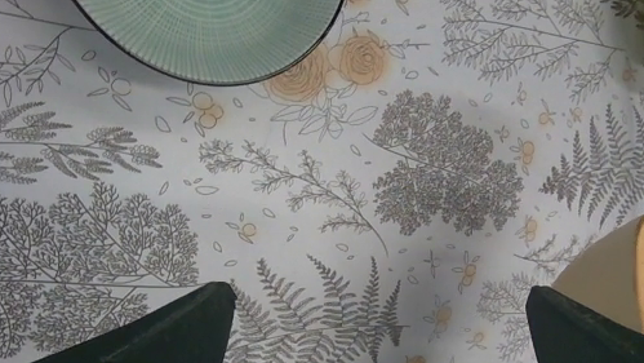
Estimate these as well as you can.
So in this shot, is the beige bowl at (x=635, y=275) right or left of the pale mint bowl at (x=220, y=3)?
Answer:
right
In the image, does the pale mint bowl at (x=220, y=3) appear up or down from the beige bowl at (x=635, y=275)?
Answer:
up
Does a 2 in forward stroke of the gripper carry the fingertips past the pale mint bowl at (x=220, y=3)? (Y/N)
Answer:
N
